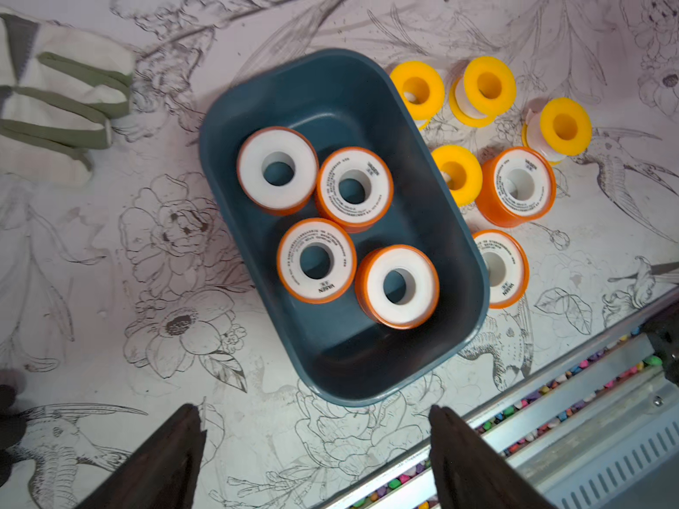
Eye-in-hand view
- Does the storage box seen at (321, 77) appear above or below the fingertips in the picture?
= above
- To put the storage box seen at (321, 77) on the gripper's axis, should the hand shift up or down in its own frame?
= up
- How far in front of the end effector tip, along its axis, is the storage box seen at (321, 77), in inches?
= 9.2
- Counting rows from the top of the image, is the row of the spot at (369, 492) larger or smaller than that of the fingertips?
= larger
